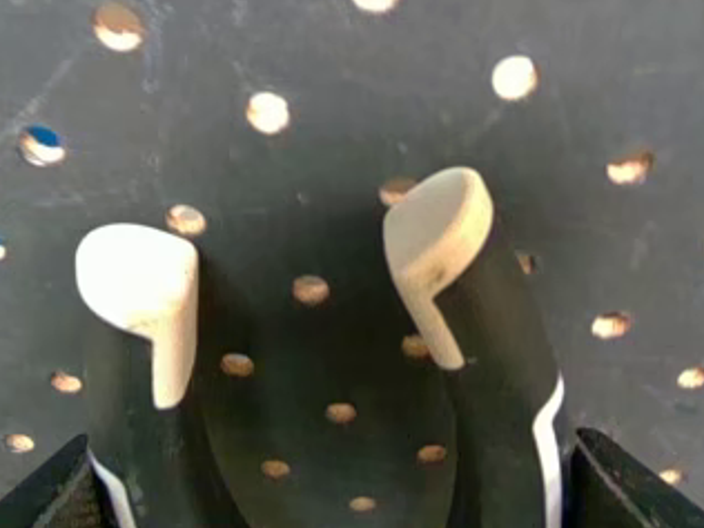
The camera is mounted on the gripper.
Order the spot at x=506, y=206 and the spot at x=600, y=370 by distance to the camera: which is closest? Answer: the spot at x=506, y=206
Order the spot at x=18, y=54 and the spot at x=627, y=364 by distance to the camera: which is closest? Answer: the spot at x=18, y=54
Let me know the depth of the spot at x=491, y=422. No need to be exact. Answer: approximately 83mm
The spot at x=482, y=288 — depth? No need to be exact. Answer: approximately 76mm
In three-dimensional space, how far apart are the spot at x=491, y=422 and the spot at x=506, y=206? No need to be exact. Answer: approximately 25mm
Checking: how far is the spot at x=460, y=248 from my camera right now? No need to be exact. Answer: approximately 74mm
